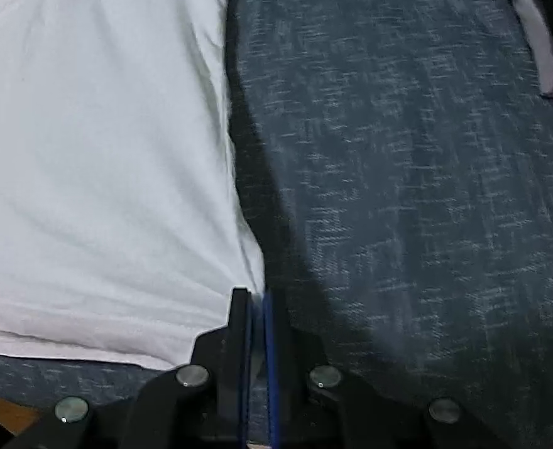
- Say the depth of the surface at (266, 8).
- The depth is 10.5 in.
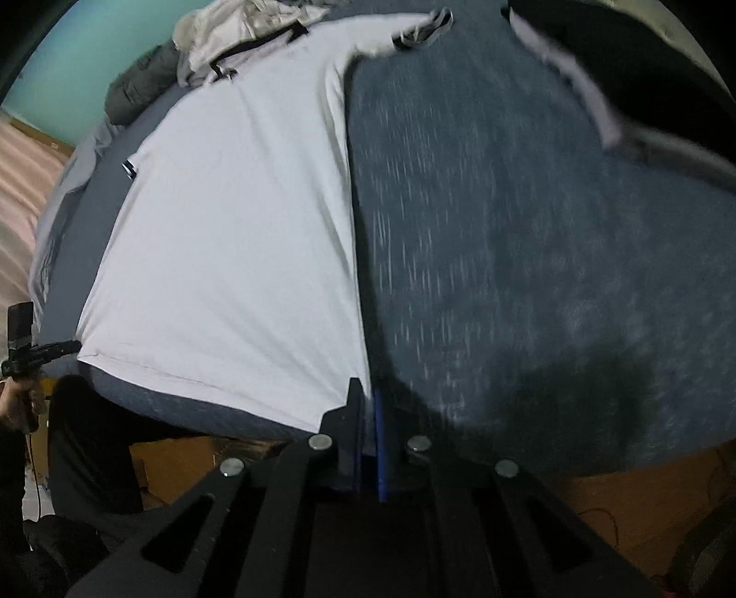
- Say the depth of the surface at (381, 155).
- The depth is 6.6 in.
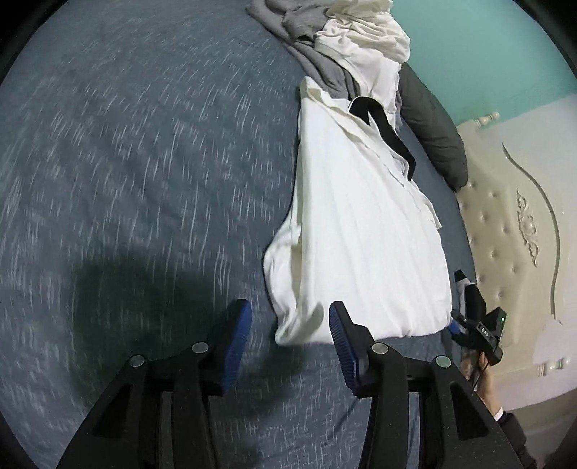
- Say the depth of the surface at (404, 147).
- The depth is 13.6 in.
